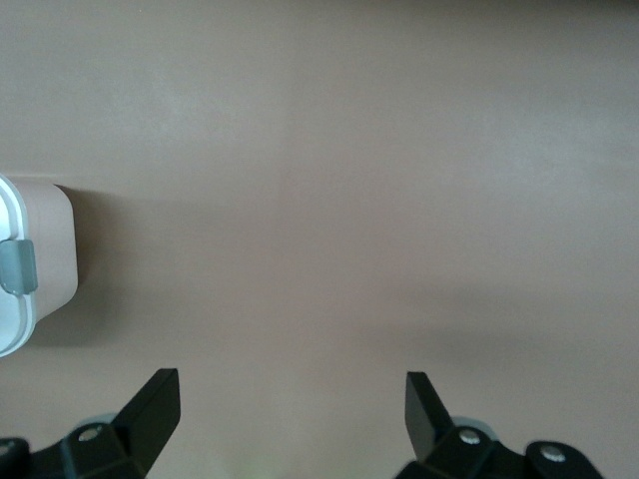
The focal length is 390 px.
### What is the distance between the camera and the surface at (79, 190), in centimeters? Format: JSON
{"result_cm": 58.7}

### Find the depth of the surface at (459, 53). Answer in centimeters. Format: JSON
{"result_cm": 55.7}

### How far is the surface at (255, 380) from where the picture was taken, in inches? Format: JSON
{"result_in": 25.2}

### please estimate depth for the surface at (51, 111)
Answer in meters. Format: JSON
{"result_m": 0.567}

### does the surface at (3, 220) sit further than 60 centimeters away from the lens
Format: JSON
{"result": false}

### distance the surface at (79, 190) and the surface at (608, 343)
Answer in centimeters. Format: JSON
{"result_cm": 88.0}

